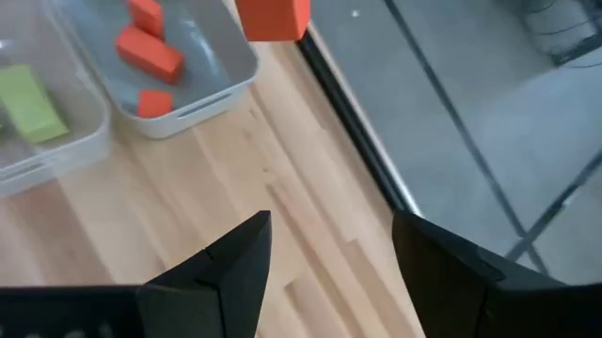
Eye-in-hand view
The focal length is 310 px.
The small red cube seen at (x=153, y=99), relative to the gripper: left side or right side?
left
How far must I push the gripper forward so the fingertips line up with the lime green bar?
17.4 cm
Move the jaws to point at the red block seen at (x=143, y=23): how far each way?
left 18.3 cm, up 8.9 cm
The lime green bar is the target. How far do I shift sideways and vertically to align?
left 25.7 cm, up 0.8 cm
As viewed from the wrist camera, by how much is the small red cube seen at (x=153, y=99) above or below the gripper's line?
up 1.1 cm
